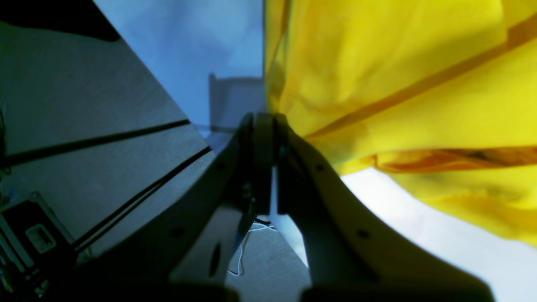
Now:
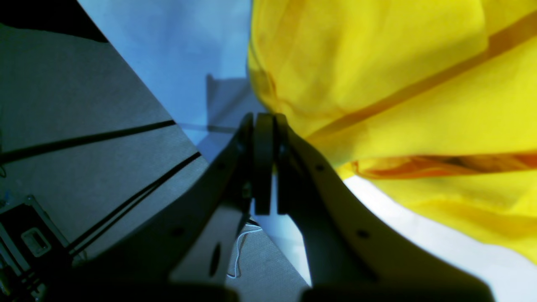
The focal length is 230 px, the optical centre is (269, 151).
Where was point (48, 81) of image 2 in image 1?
[54, 79]
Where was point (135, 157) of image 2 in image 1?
[140, 155]
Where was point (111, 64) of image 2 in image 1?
[116, 63]
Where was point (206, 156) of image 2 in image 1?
[214, 155]
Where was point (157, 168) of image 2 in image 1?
[162, 167]
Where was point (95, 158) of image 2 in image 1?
[101, 156]
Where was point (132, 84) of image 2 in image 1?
[137, 83]
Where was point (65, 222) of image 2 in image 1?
[71, 220]
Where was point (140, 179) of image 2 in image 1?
[145, 177]
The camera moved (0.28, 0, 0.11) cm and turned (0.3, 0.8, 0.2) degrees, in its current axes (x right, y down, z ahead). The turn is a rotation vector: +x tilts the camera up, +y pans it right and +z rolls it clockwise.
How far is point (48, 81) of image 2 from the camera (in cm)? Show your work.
In image 1: (54, 79)
Lens distortion: small
Without the rotation = (54, 79) rotated by (-0.3, -0.8, -0.2) degrees = (48, 80)
Disparity in y = 80 - 81 = -1 px, too small to triangulate
Depth by eye ~ 103.2 cm
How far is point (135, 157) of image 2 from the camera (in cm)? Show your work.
In image 1: (140, 155)
Lens distortion: small
Without the rotation = (140, 155) rotated by (-0.3, -0.8, -0.2) degrees = (136, 157)
Disparity in x = 136 - 135 = 1 px, too small to triangulate
Depth by eye ~ 105.6 cm
